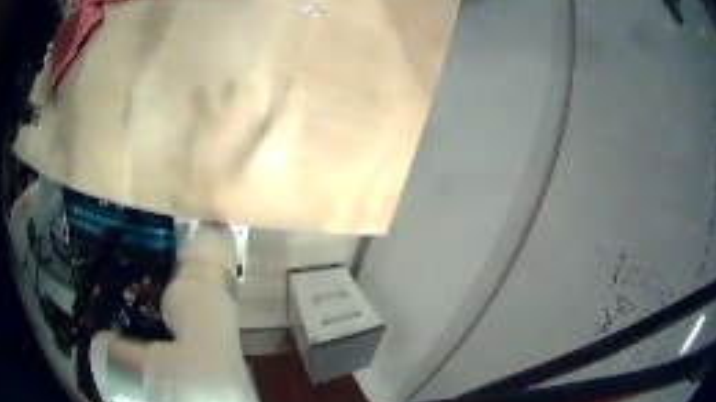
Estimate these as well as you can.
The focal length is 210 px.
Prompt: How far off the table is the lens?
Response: approx. 32.4 cm

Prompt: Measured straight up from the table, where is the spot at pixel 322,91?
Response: approx. 0.0 cm

